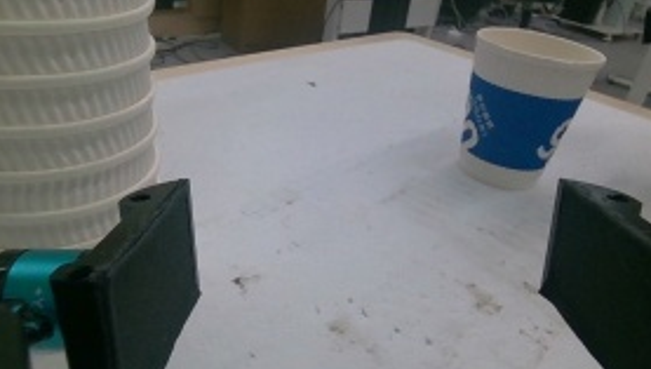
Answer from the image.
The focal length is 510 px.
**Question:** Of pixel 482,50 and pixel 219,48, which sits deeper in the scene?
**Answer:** Pixel 219,48

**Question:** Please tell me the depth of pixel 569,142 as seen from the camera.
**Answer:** 0.441 m

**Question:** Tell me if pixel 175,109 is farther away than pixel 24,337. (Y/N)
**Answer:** Y

